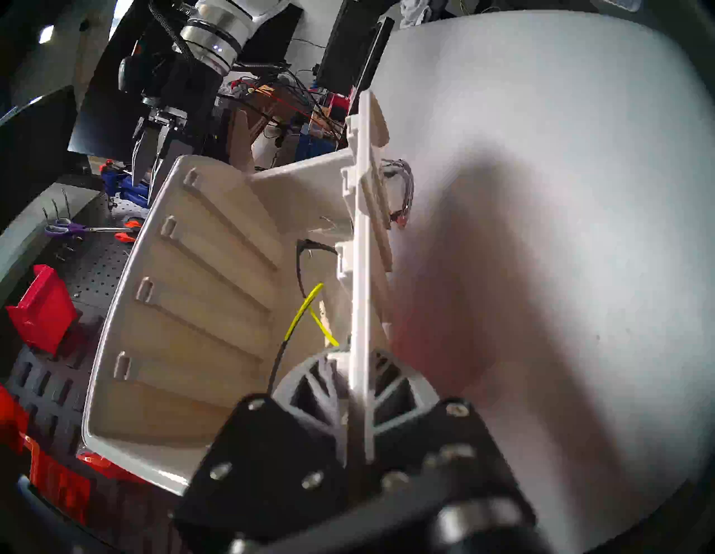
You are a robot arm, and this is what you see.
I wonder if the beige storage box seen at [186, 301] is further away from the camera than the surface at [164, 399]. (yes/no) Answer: yes
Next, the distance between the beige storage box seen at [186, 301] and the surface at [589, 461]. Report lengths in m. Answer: 0.251 m
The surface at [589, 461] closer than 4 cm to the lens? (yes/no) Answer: no
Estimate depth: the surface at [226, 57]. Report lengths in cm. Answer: 26.0 cm
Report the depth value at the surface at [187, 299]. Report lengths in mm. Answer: 190 mm
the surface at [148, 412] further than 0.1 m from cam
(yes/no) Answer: yes
